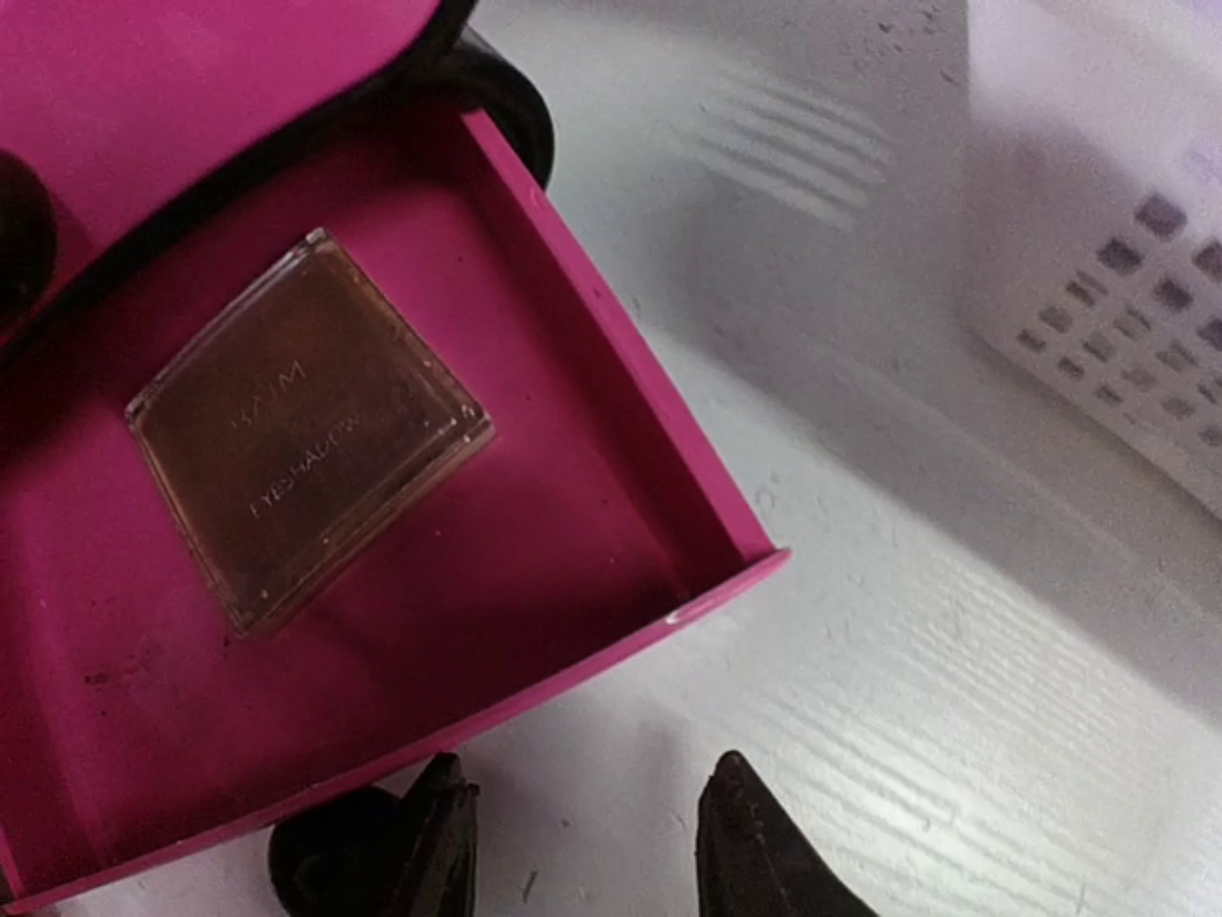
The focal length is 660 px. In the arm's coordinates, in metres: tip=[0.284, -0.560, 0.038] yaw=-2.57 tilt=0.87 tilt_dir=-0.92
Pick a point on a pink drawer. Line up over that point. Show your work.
Pink drawer: pixel (573, 574)
Where the gripper would land: (602, 773)
Error right in the image ≈ -0.004 m
Error up in the image ≈ 0.037 m
Image right, in the arm's axes = (cos(yaw), sin(yaw)) = (cos(-2.57), sin(-2.57)) = (-0.841, -0.541)
Image up, in the arm's axes = (-sin(yaw), cos(yaw)) = (0.541, -0.841)
Move = error right · image right + error up · image up = -0.004 · (-0.841, -0.541) + 0.037 · (0.541, -0.841) = (0.023, -0.029) m
New position = tip + move = (0.284, -0.560) + (0.023, -0.029) = (0.307, -0.589) m
Length of the move = √(0.023² + (-0.029)²) = 0.037 m
Lined up before moving (within 0.02 m)? 0.037 ≥ 0.02, so no
